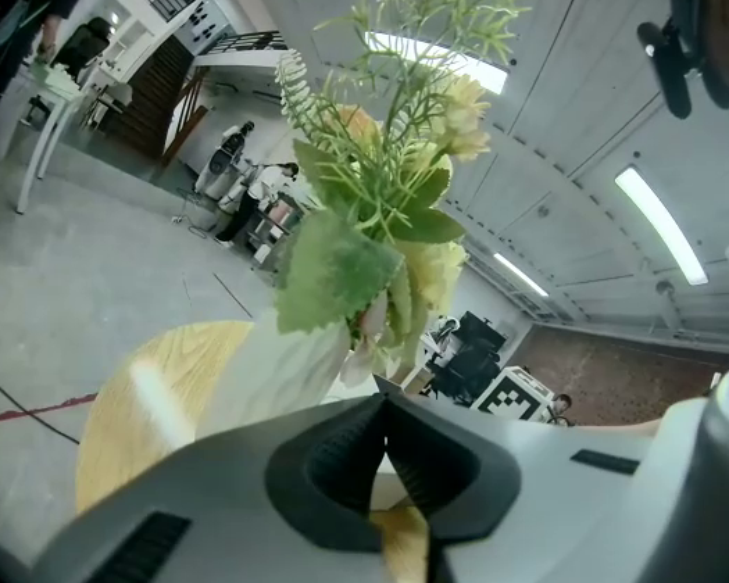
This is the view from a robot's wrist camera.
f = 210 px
Q1. Estimate the depth separation of the surface at (479,220) relative to the surface at (495,178).
A1. 109 centimetres.

Q2. Estimate the depth separation of the surface at (501,242) relative to the surface at (458,378).
A2. 106 centimetres.

Q3. Estimate the depth separation of the surface at (495,183) relative to the surface at (413,375).
A3. 34 centimetres.

